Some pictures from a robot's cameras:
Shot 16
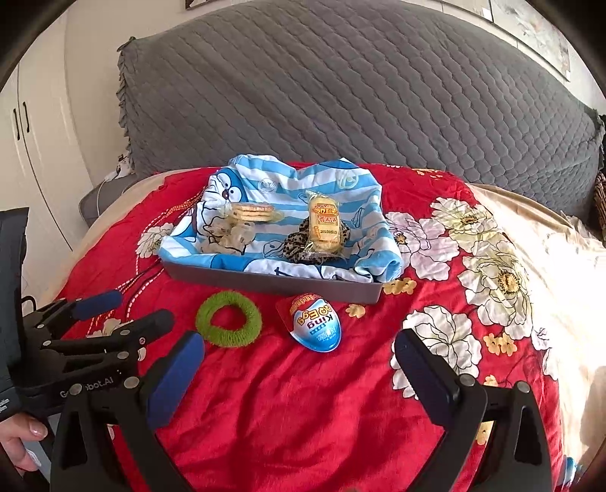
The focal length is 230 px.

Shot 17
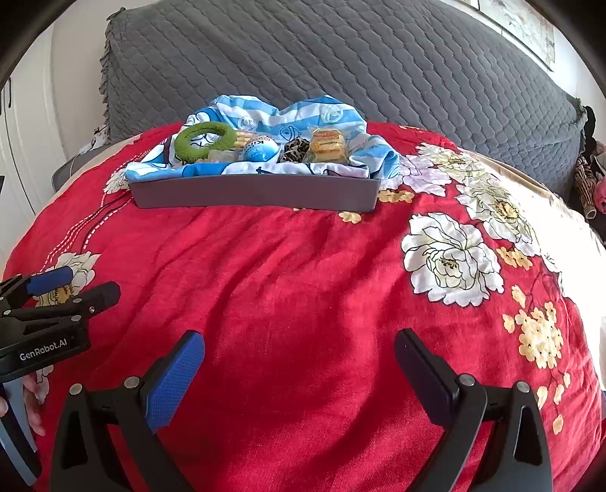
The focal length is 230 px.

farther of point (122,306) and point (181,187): Point (181,187)
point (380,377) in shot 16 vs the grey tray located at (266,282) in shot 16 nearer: Point (380,377) in shot 16
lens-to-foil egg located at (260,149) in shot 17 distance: 0.24 metres
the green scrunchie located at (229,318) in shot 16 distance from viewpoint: 0.26 metres
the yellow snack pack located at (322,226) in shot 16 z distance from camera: 0.29 metres
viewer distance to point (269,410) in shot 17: 0.10 metres
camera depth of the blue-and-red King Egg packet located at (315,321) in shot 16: 0.21 metres
